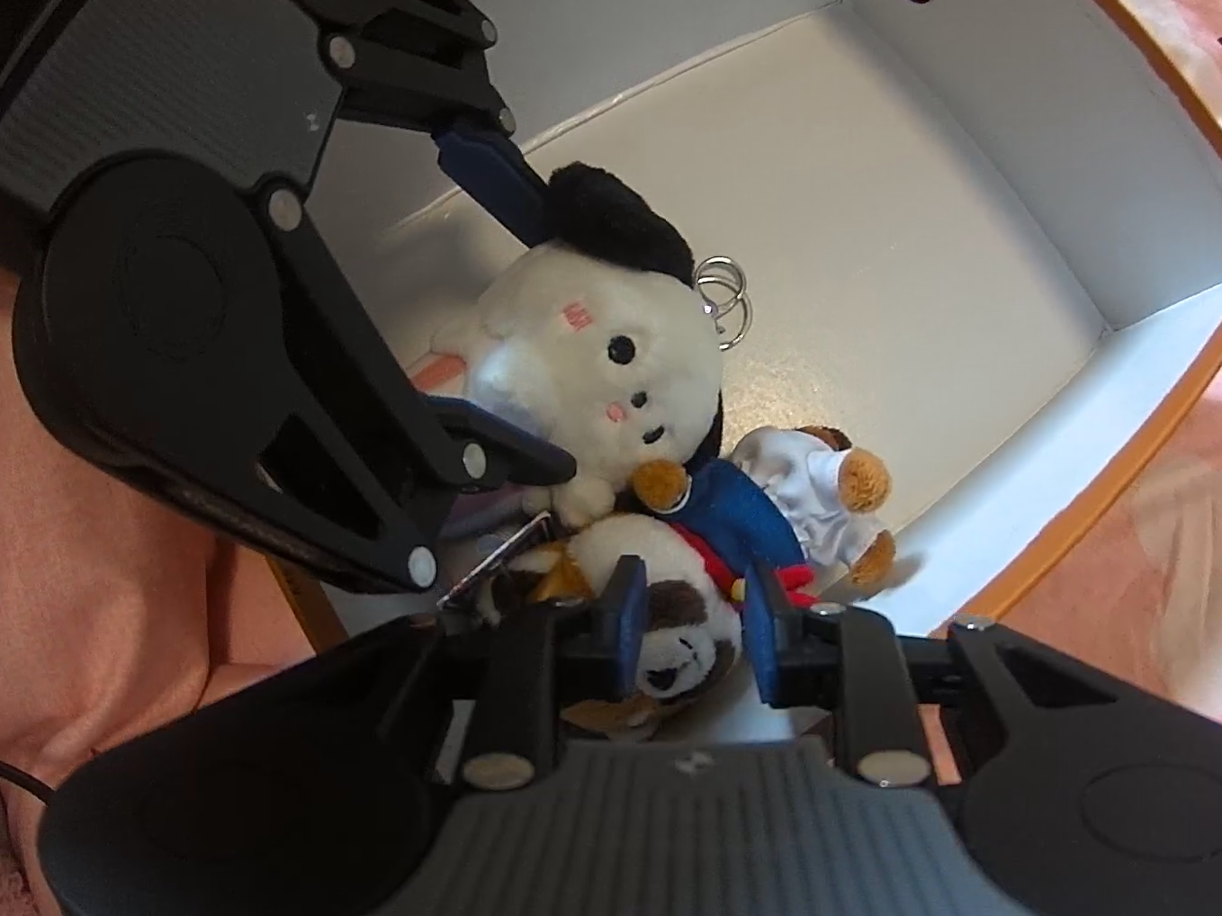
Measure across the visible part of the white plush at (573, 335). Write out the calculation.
Actual span: about 6.5 cm
Endpoints: (525, 254), (646, 459)
Apparent span = sqrt((646 - 525)^2 + (459 - 254)^2) = 238 px
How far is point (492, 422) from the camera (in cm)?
13.7
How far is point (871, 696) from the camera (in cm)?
7.1
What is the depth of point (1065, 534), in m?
0.134
